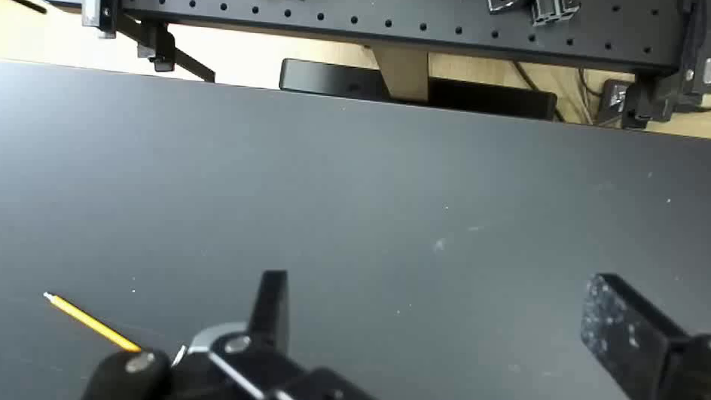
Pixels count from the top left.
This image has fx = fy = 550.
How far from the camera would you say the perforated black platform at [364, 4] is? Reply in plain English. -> The camera sees the perforated black platform at [364, 4] at a depth of 19.7 inches.
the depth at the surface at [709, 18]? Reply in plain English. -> The distance between the camera and the surface at [709, 18] comes out to 17.5 inches.
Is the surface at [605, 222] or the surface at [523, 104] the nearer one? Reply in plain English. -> Measured from the camera, the closer of the surface at [605, 222] and the surface at [523, 104] is the surface at [605, 222].
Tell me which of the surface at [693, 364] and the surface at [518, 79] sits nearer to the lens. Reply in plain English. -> Comparing how far the surface at [693, 364] and the surface at [518, 79] are from the camera, the nearer is the surface at [693, 364].
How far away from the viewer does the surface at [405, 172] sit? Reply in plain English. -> From where the picture was taken, the surface at [405, 172] is about 20.0 inches away.
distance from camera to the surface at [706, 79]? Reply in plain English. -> Looking through the camera, the surface at [706, 79] is about 17.6 inches away.
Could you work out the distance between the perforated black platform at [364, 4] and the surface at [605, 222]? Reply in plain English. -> The distance of the perforated black platform at [364, 4] from the surface at [605, 222] is about 11.2 inches.
